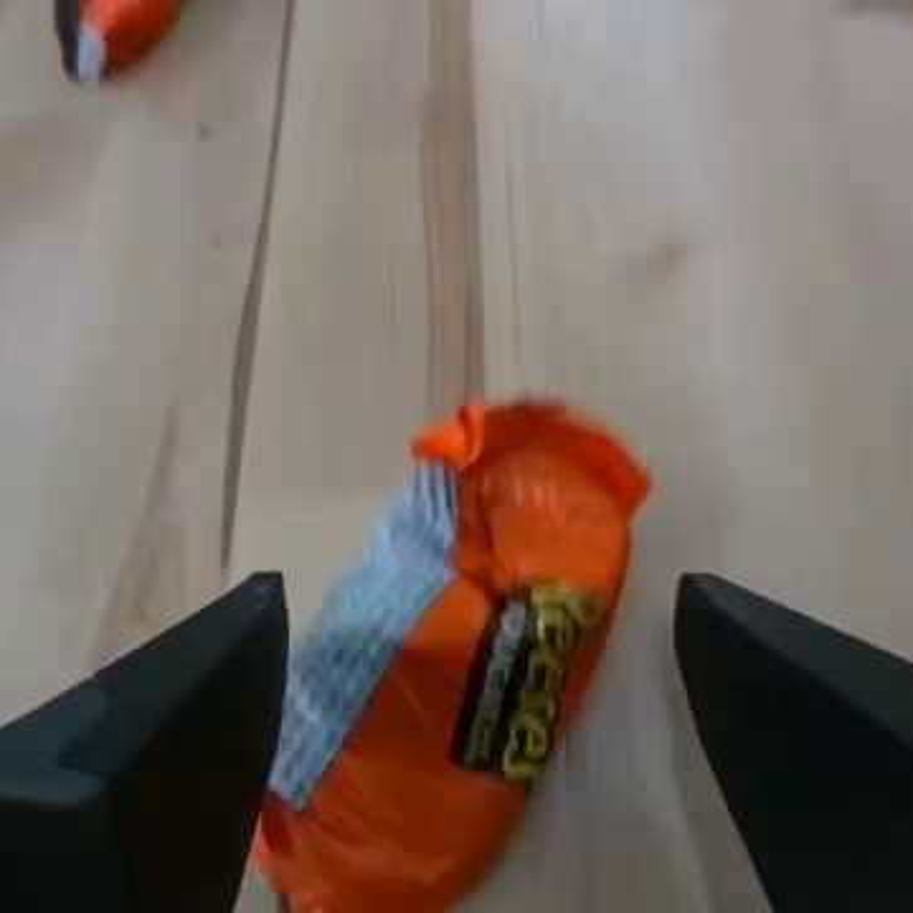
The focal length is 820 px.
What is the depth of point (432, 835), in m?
0.102
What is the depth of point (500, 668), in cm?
10.5
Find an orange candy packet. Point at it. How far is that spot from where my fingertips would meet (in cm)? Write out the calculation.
Where the fingertips would meet: at (486, 608), depth ≈ 11.0 cm
Orange candy packet: at (445, 658), depth ≈ 10.6 cm
Ahead = object depth − fingertip depth = 10.6 − 11.0 = -0.4 cm
Right of the fingertips ≈ -0.6 cm
Down from the fingertips ≈ 0.6 cm
Distance = √(ahead² + right² + down²) = √((-0.4)² + (-0.6)² + 0.6²) = 0.9 cm
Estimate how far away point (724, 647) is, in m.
0.092
